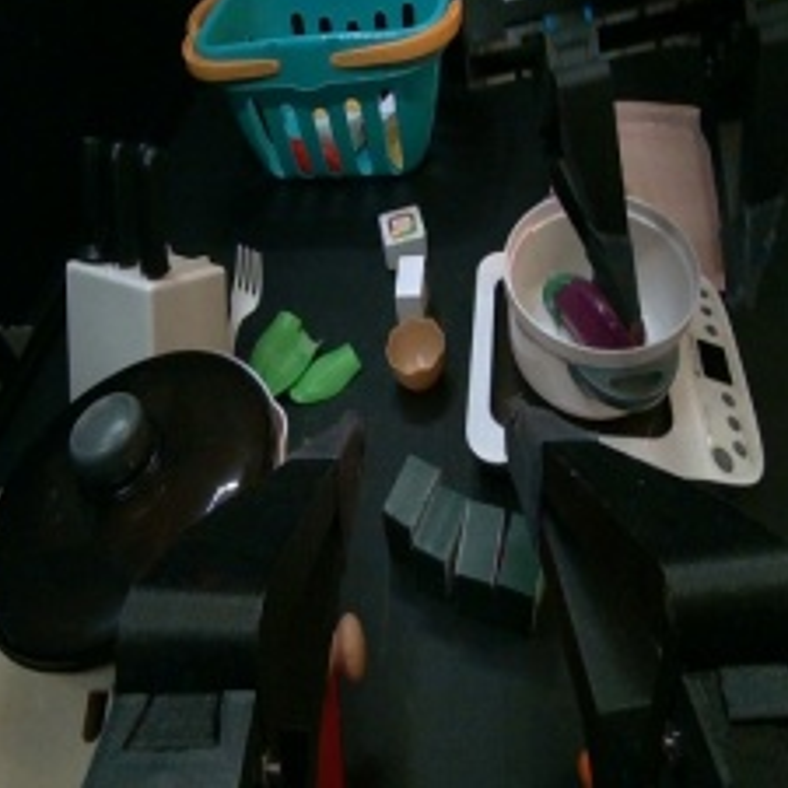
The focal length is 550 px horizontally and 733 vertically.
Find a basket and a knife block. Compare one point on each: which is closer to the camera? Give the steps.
Basket: at (320, 50), depth ≈ 46.4 cm
Knife block: at (131, 295), depth ≈ 30.3 cm
Depths: 30.3 < 46.4
Closer to the camera: knife block
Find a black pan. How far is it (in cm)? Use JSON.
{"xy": [113, 471], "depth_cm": 18.8}
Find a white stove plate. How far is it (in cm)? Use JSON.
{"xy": [705, 418], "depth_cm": 32.9}
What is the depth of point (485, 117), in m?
0.61
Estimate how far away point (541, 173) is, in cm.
54.2
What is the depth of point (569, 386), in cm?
32.3
